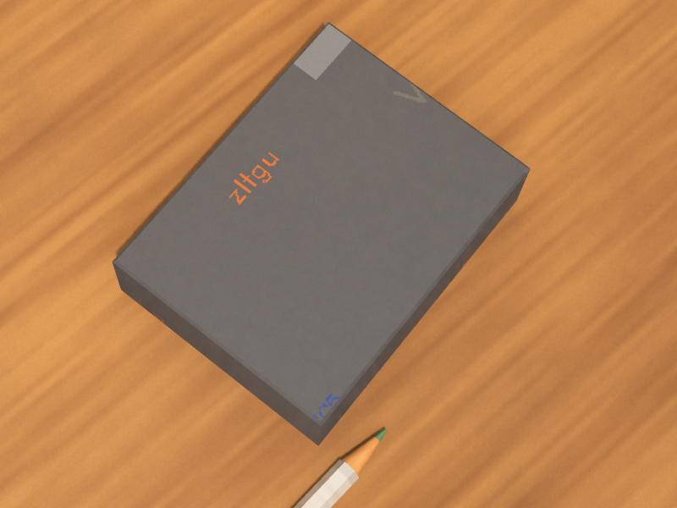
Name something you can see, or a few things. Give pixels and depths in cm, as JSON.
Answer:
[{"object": "box", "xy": [321, 230], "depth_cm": 38.4}]

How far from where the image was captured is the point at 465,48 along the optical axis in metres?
0.432

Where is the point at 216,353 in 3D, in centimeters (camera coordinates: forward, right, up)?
(38.4, -3.2, -2.6)

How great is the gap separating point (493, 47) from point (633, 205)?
0.062 meters

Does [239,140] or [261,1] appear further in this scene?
[261,1]

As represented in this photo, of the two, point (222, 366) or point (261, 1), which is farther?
point (261, 1)

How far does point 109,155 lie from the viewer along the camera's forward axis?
1.366 feet

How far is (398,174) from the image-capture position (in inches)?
15.37

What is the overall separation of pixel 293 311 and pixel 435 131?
0.063 meters

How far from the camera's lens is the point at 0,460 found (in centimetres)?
38.7

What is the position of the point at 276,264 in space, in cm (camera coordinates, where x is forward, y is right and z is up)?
(38.1, -1.6, -0.3)

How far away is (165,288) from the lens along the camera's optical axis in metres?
0.377

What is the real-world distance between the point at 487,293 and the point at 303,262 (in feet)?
0.189

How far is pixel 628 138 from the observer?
1.394 ft

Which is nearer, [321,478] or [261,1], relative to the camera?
[321,478]

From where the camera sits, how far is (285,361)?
0.372 metres

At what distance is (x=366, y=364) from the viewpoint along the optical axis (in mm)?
373
